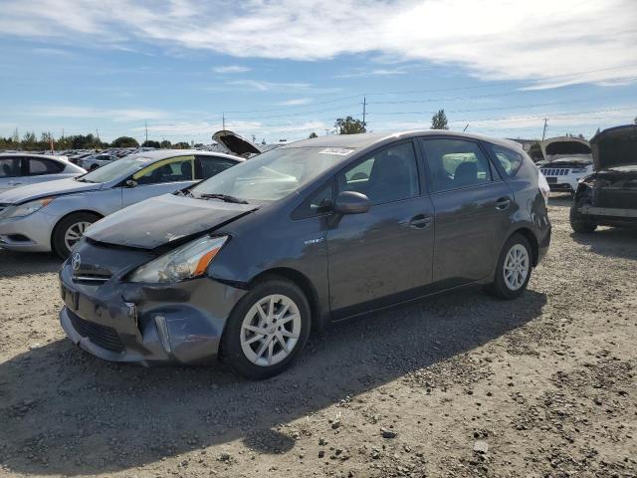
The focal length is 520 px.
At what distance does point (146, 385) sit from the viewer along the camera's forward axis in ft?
11.4

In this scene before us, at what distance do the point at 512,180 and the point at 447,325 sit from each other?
164 centimetres

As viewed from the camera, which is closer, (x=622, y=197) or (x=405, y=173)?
(x=405, y=173)

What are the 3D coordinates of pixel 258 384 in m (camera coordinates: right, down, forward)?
(-0.40, 0.97, 3.48)

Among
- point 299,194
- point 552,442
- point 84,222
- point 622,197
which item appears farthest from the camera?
point 622,197

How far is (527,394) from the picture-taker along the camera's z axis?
3.38 meters

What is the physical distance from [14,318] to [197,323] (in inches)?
98.7

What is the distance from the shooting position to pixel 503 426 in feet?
9.90

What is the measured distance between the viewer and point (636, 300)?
5.35 m

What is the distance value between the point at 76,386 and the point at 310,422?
1.60 metres

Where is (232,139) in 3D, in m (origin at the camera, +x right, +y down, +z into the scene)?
(-2.46, -2.83, 14.93)

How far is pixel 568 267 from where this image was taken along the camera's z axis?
676 centimetres

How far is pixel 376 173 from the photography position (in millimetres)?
4176

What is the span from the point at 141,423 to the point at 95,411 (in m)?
0.34

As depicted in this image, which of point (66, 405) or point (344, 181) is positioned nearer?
point (66, 405)

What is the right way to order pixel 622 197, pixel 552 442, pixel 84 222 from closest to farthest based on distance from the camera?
pixel 552 442 → pixel 84 222 → pixel 622 197

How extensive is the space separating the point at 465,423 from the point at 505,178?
2.83 m

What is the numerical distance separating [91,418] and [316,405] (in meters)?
1.34

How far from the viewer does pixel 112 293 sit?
3268mm

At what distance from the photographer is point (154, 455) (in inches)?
108

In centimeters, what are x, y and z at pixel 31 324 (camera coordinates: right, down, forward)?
(-251, 74, 457)

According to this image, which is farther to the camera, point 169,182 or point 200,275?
point 169,182

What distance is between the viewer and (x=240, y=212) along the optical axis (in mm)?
3607
